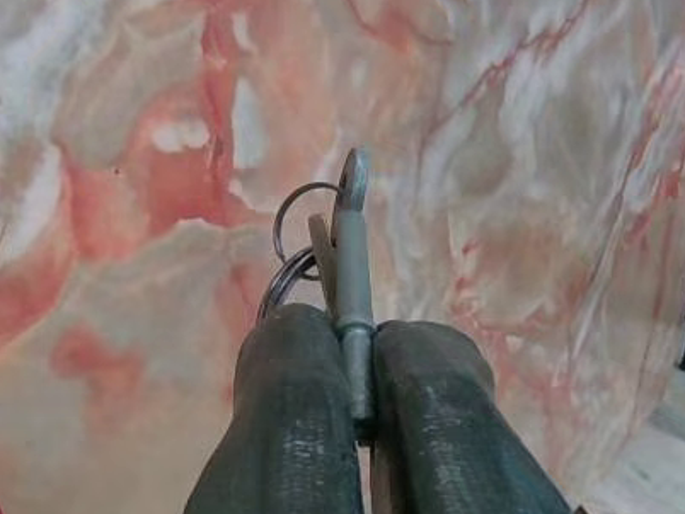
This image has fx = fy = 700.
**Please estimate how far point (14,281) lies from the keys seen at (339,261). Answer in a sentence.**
I'd say 14.8 cm.

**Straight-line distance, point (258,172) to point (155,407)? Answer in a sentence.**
It's about 10.5 cm.

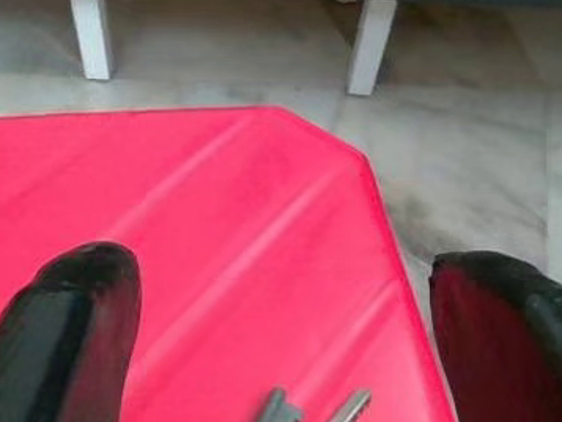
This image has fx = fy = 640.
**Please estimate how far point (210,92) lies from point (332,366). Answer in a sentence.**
I'd say 77.6 cm.

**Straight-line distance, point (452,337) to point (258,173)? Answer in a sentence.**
It's about 18.4 cm.

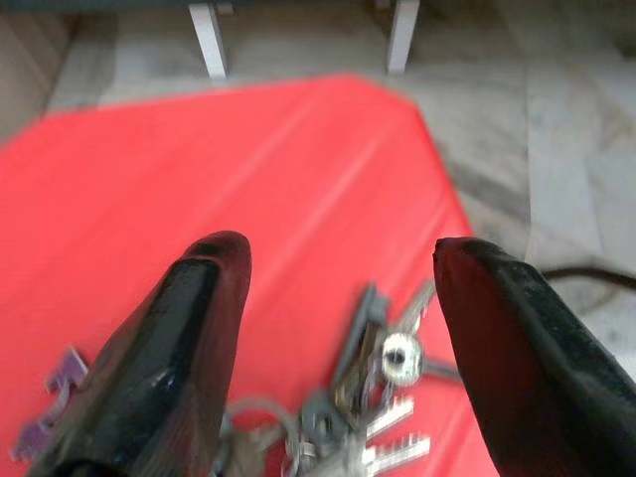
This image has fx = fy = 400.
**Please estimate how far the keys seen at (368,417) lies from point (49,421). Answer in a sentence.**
I'd say 11.9 cm.

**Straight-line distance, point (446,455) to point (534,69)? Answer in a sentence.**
It's about 96.2 cm.

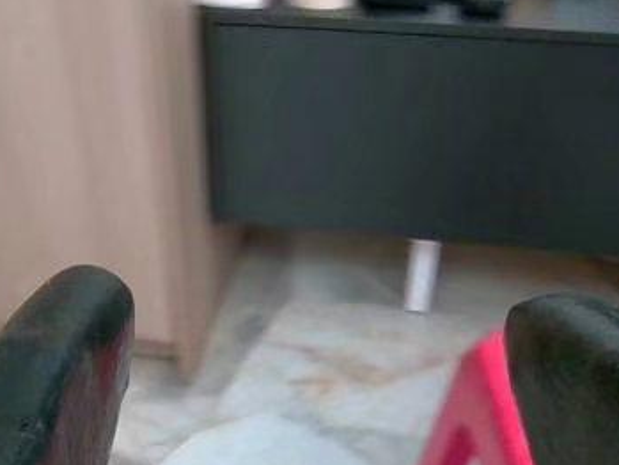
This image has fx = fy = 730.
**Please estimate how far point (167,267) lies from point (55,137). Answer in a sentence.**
I'd say 23.6 cm.

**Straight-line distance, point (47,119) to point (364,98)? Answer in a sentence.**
It's about 43.4 cm.

